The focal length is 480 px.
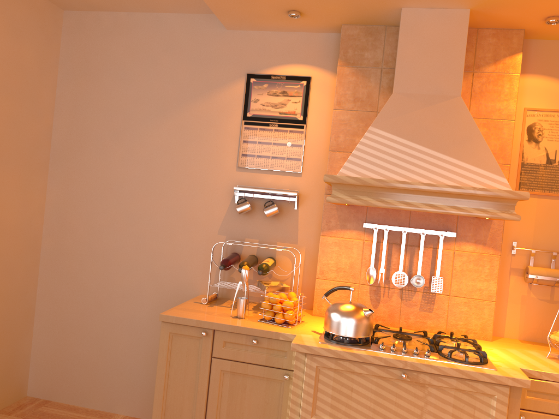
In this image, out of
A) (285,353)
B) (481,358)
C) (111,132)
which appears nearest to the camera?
(481,358)

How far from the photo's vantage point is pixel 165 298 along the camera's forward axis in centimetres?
319

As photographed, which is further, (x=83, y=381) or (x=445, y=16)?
(x=83, y=381)

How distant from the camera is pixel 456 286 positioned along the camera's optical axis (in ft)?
8.86

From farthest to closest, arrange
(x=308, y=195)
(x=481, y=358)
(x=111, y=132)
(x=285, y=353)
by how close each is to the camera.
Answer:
1. (x=111, y=132)
2. (x=308, y=195)
3. (x=285, y=353)
4. (x=481, y=358)

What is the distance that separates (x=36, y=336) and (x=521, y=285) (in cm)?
317

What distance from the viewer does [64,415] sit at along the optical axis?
3.16 m

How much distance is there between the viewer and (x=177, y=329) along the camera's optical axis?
2.54 meters

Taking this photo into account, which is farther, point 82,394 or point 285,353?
point 82,394

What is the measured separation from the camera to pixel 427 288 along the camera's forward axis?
8.96 ft

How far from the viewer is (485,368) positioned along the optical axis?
215 centimetres

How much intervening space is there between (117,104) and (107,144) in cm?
28

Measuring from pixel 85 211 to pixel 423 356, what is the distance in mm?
2358

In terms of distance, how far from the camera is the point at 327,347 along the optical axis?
88.0 inches

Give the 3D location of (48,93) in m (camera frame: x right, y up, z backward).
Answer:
(-1.57, 0.79, -3.29)

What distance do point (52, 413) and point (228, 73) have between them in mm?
2498

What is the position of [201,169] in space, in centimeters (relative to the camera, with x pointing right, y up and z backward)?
(-51, 26, -315)

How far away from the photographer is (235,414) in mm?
2486

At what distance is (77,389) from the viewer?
3.31 meters

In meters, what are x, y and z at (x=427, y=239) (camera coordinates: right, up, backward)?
(0.83, -0.17, -2.73)

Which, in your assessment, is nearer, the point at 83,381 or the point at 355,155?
the point at 355,155

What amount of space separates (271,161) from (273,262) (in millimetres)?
640

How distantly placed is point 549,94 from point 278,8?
161 cm
